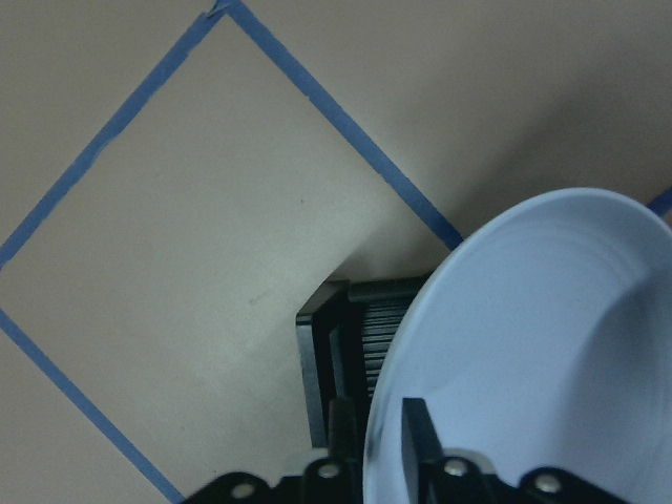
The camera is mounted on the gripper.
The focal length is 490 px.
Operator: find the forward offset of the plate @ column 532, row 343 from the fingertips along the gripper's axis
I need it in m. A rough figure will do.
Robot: About 0.06 m along the axis.
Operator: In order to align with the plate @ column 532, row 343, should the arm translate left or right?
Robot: Easy: right.
